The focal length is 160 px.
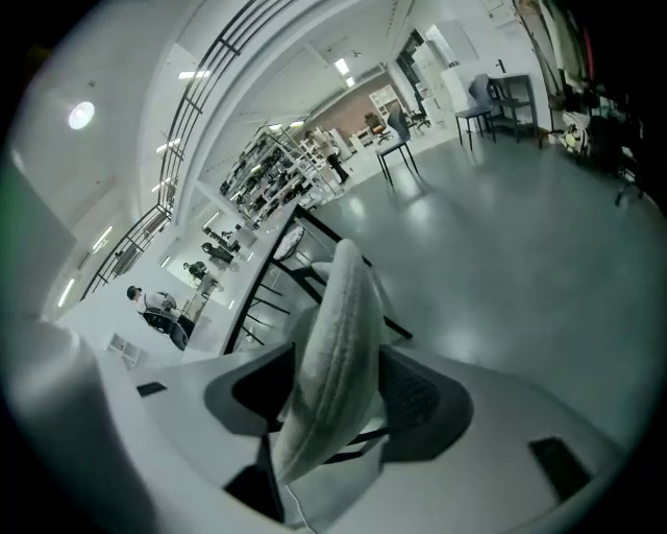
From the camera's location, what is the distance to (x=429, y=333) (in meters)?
0.659

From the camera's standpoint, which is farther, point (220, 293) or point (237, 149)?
point (237, 149)

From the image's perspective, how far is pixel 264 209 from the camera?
312.1 centimetres

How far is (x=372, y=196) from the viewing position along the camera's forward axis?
185.8 centimetres

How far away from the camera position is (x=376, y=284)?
103.1 cm

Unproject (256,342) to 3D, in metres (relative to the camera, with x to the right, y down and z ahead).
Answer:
(-0.834, 0.799, 1.466)

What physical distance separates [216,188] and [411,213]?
3.946m

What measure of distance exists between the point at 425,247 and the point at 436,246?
69mm

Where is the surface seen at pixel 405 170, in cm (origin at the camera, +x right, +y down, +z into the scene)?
(93.0, -128.2, 178.8)

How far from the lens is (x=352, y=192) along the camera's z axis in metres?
2.366

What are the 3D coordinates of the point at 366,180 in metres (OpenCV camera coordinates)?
(0.501, -1.413, 2.358)

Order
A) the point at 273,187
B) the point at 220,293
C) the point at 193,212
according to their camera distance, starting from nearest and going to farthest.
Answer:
the point at 220,293 < the point at 273,187 < the point at 193,212

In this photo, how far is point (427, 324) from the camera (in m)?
0.688

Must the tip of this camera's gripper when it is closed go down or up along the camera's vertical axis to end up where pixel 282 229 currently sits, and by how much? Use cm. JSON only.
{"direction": "up", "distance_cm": 18.5}

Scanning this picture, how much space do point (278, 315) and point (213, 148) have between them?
10.772 feet

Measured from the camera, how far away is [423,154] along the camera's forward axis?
1.808 meters

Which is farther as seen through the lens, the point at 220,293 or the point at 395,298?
the point at 395,298

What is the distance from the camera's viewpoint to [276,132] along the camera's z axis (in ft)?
7.030

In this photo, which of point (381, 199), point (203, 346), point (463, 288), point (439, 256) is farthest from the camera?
point (381, 199)

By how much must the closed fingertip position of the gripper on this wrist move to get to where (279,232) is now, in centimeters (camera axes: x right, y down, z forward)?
(-18.5, -17.3, 40.7)

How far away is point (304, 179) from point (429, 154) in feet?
6.907

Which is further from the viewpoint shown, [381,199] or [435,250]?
[381,199]

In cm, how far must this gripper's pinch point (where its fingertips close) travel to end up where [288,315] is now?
145.1

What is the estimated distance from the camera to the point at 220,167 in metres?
3.337

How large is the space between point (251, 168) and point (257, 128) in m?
1.809

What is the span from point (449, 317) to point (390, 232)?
0.825 meters

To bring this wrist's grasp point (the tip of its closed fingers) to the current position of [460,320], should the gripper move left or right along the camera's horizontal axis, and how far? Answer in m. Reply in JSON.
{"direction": "right", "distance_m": 0.587}
